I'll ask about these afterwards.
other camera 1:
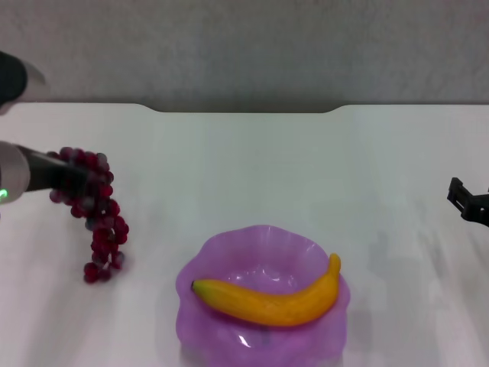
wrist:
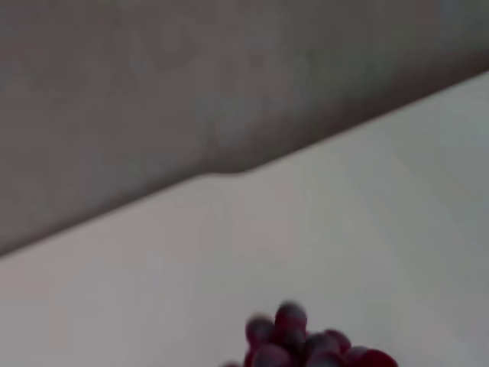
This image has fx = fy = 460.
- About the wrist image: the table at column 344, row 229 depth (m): 0.447
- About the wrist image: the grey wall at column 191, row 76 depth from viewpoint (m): 0.437
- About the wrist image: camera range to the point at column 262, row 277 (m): 0.429
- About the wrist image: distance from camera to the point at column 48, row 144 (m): 0.430
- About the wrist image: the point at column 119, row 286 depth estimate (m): 0.447
